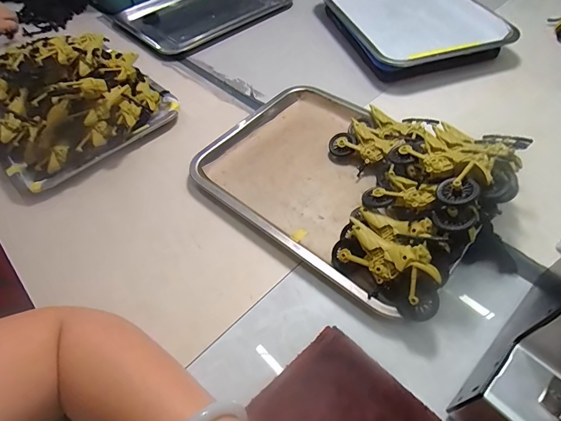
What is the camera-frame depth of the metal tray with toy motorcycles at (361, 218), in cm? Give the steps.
Edges: (198, 151), (435, 314)
Actual size across the line of sight ~ 36.3 cm
Apparent size = sqrt((435 - 198)**2 + (314 - 151)**2) = 288 px
Focal length ~ 350 px
Depth = focal length * actual size / apparent size = 350 * 36.3 / 288 = 44.1 cm
